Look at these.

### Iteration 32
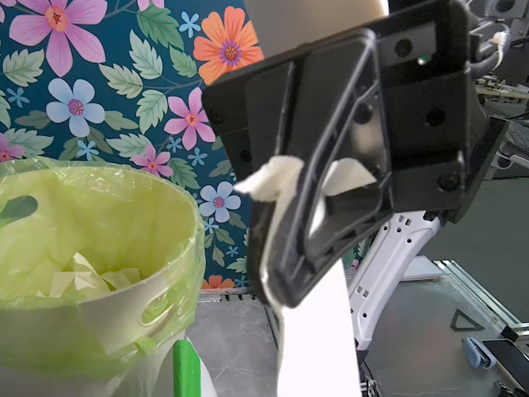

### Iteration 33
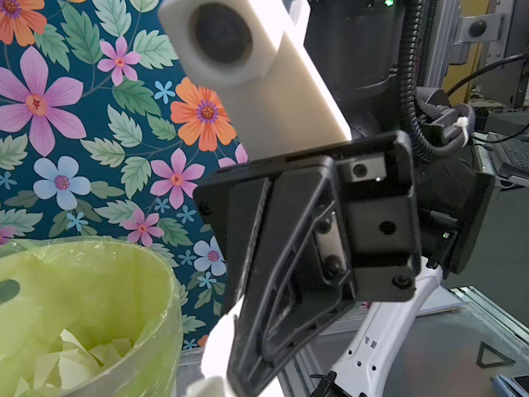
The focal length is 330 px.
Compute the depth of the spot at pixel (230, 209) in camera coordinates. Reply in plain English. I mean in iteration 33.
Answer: The picture puts the spot at pixel (230, 209) at a depth of 14.3 cm.
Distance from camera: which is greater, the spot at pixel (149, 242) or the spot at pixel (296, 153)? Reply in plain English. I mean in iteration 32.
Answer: When the spot at pixel (149, 242) and the spot at pixel (296, 153) are compared by camera distance, the farther is the spot at pixel (149, 242).
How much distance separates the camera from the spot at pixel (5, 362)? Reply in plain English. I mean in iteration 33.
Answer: The spot at pixel (5, 362) is at a depth of 38.3 cm.
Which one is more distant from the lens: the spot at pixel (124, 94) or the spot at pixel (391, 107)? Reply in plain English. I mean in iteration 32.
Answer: Of the spot at pixel (124, 94) and the spot at pixel (391, 107), the more distant from the viewpoint is the spot at pixel (124, 94).
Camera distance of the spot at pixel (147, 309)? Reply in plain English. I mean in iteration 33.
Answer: The spot at pixel (147, 309) appears at a camera distance of 45.1 cm.
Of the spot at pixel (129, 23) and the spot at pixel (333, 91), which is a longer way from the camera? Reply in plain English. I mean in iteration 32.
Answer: Out of the spot at pixel (129, 23) and the spot at pixel (333, 91), the one further from the camera is the spot at pixel (129, 23).
